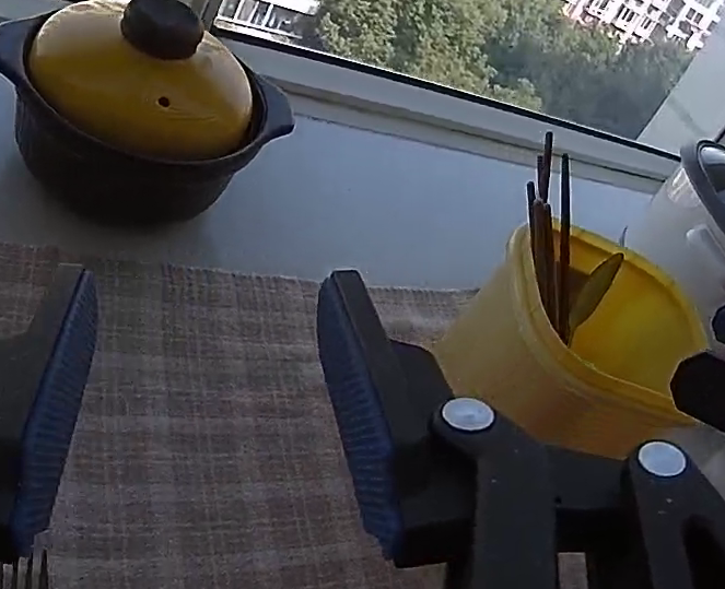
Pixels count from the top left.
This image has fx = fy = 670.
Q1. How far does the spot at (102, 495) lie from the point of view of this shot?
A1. About 0.292 m.

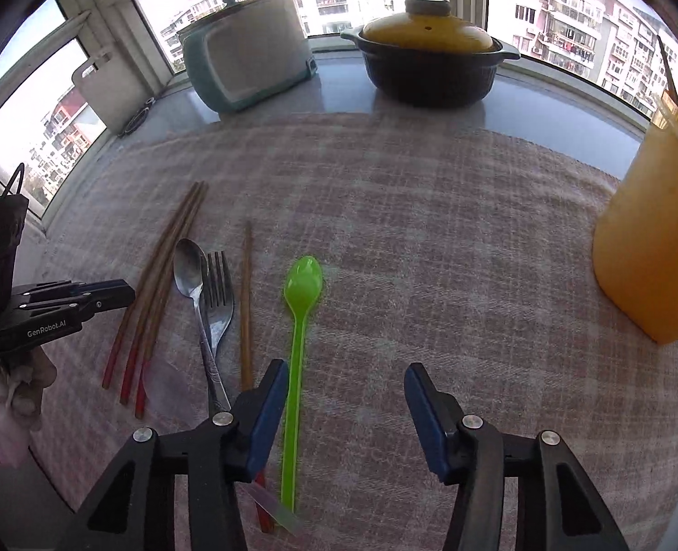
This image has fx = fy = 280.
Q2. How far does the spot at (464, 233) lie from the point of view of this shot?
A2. About 0.177 m.

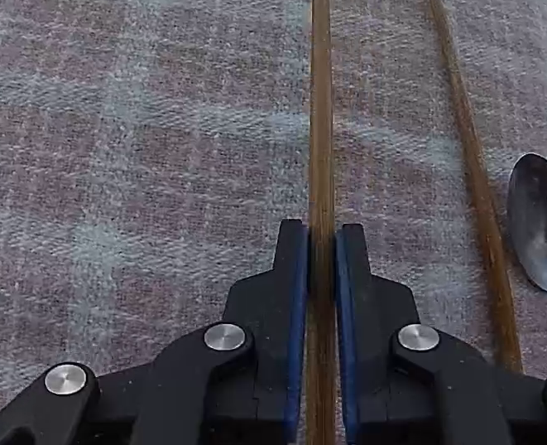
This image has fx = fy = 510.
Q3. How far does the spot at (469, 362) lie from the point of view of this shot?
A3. About 0.075 m.

